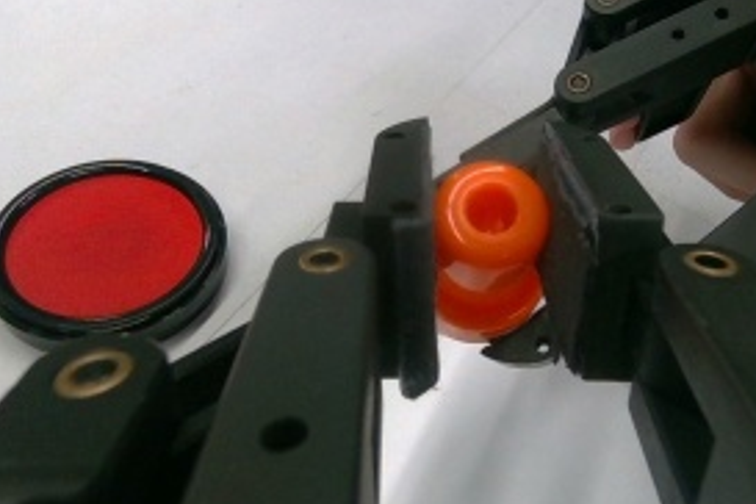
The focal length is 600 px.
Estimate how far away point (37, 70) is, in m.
0.239
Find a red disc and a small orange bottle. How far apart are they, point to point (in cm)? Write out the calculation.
Red disc: at (103, 250), depth ~ 18.4 cm
Small orange bottle: at (488, 198), depth ~ 10.3 cm
Gap across the image ~ 11.3 cm
Depth gap = 18.4 - 10.3 = 8.1 cm
Total distance = sqrt(gap across the image**2 + depth gap**2) = sqrt(11.3**2 + 8.1**2) = 13.9 cm
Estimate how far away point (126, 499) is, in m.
0.055
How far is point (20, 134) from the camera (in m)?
0.218
